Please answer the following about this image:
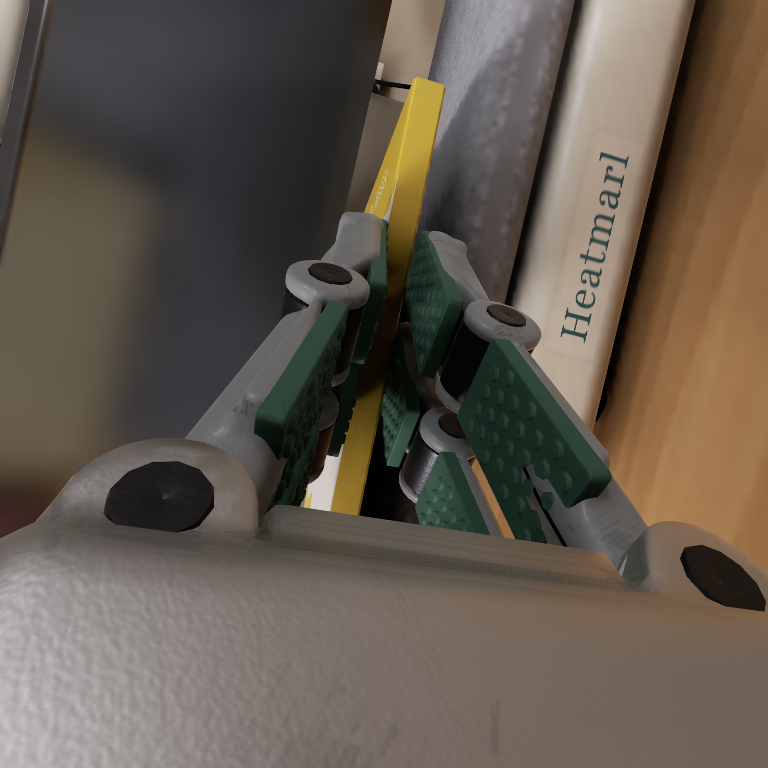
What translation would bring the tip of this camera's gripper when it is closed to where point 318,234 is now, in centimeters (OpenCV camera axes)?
(-5.5, -11.1, 25.3)

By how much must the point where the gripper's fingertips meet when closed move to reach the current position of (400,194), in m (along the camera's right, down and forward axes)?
(0.005, -0.041, 0.006)

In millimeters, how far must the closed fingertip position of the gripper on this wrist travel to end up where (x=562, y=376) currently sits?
94

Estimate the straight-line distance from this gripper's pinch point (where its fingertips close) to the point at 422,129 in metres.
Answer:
0.061

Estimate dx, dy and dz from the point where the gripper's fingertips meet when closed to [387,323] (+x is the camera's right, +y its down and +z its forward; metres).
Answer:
(0.001, -0.003, 0.007)

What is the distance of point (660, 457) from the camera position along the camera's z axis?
16.9 cm

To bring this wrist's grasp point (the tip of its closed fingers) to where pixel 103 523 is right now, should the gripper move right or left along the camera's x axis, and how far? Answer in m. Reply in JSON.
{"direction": "left", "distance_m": 0.022}

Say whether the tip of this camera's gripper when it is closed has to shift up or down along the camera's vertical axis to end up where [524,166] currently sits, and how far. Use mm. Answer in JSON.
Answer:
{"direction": "up", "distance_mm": 72}

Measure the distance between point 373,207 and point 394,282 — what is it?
0.237 feet

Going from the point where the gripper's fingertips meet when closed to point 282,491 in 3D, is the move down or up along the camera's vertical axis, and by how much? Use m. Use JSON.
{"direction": "down", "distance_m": 0.030}

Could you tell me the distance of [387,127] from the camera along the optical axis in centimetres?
48.6

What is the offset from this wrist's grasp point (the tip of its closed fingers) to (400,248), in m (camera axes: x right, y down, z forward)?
(0.005, -0.025, 0.007)

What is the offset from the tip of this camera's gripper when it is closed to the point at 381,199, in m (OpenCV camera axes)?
(-0.001, -0.050, 0.033)

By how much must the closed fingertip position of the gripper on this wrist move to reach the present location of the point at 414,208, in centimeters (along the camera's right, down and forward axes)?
(0.9, -3.7, 0.7)

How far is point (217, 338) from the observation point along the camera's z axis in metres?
0.290

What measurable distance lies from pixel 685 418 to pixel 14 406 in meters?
0.259

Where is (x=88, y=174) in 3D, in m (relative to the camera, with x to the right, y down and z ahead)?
(-0.124, -0.088, 0.190)

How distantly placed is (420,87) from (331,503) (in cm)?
12.6

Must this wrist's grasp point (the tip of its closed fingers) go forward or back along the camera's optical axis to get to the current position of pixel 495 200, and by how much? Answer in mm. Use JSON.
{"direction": "forward", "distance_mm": 50}

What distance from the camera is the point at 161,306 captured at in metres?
0.242
